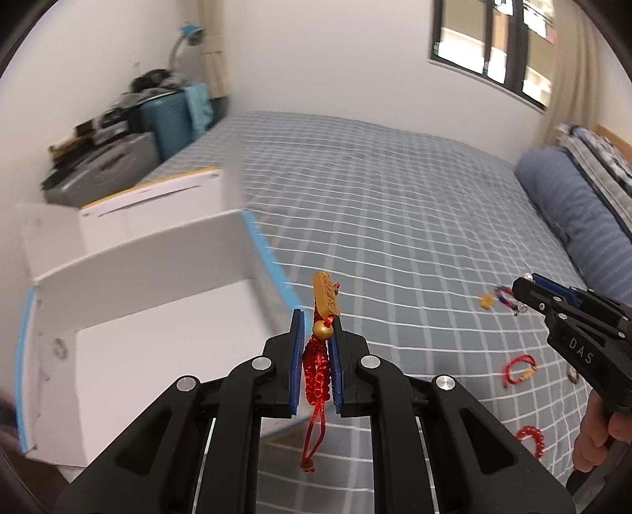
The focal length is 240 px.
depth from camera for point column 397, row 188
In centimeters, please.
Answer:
64.6 centimeters from the camera.
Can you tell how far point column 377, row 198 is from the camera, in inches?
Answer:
It's 23.3 inches away.
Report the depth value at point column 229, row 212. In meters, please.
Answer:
About 0.271 meters from the camera.
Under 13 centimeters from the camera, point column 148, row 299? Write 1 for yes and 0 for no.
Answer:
0
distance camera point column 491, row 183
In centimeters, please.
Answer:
That's 76.6 centimeters.
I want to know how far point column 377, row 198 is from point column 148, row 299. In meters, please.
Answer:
Just about 0.547 meters.
